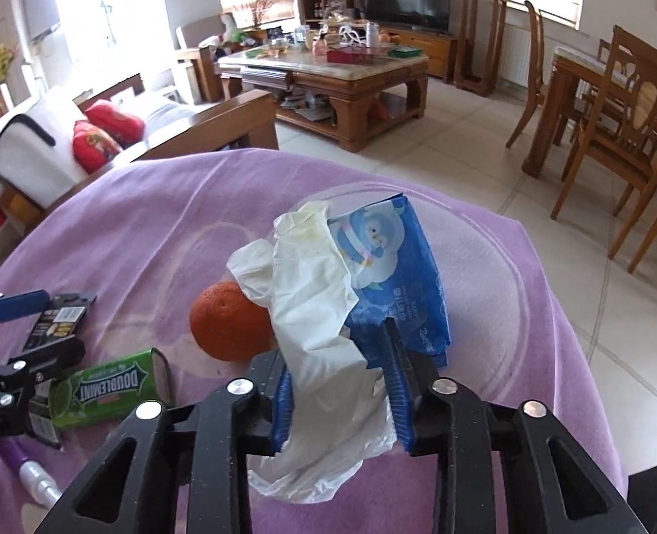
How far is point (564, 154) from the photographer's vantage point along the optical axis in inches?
64.20

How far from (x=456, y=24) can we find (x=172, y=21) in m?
2.94

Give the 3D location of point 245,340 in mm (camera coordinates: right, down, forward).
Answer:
(-36, 32, 126)

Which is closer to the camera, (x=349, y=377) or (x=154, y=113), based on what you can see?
(x=349, y=377)

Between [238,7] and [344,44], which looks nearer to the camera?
[344,44]

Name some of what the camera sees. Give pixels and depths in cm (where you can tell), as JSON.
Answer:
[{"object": "orange", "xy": [228, 322], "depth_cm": 12.4}, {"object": "purple tube", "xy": [26, 465]}, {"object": "crumpled white tissue", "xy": [316, 303], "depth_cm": 10.5}, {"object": "blue tissue pack", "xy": [395, 273], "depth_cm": 13.2}, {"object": "green gum pack", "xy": [110, 389], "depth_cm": 11.8}]

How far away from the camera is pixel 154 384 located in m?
0.12

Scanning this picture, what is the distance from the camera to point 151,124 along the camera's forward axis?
138.9 cm

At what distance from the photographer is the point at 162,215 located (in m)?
0.21

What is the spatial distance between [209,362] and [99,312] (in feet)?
0.32

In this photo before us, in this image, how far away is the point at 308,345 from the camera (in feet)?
0.31

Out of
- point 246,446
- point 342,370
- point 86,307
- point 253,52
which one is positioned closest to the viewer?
point 246,446

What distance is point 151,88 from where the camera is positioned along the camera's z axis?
242.8 cm

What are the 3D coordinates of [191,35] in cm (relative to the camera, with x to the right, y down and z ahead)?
(-148.1, -244.2, 229.4)

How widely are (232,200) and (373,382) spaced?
0.17 m

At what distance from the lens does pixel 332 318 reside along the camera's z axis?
0.333 feet

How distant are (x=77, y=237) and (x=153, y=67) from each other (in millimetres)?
3373

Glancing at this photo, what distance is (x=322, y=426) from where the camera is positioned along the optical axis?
9.1 cm
